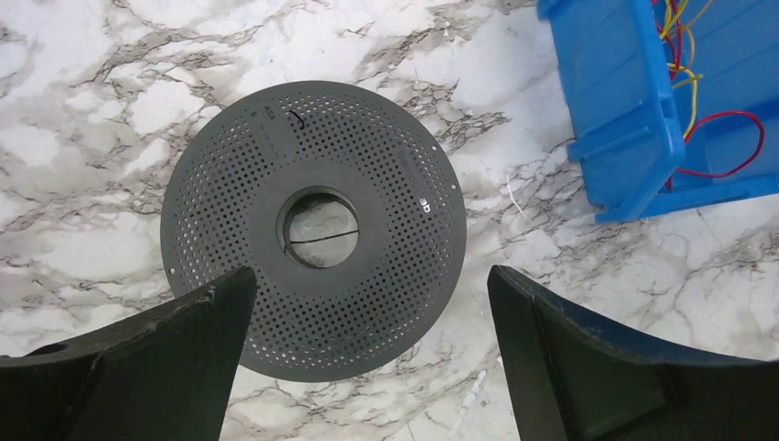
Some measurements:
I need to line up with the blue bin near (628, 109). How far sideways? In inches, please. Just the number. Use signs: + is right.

+6.7

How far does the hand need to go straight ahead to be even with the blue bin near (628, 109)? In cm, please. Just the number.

15.0

